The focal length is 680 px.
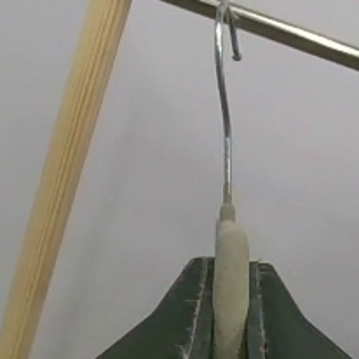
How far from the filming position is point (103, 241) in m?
0.571

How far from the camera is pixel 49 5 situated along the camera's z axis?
0.546 m

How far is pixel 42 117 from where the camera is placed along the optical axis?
1.828 feet

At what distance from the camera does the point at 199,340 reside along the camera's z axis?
100 millimetres

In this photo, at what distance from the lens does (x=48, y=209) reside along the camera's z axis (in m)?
0.311

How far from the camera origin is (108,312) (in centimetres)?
57.9

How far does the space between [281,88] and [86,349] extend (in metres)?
0.275

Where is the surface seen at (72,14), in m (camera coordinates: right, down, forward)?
(-0.082, -0.128, 0.546)

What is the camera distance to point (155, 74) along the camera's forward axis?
1.801ft

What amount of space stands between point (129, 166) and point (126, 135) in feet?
0.083

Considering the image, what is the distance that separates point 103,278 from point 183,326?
478 millimetres

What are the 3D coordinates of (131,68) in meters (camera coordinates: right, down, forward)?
(-0.037, -0.087, 0.551)

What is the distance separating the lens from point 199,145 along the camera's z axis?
1.811 ft

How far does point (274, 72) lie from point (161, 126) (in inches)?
3.94

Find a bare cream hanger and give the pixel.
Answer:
(232,288)
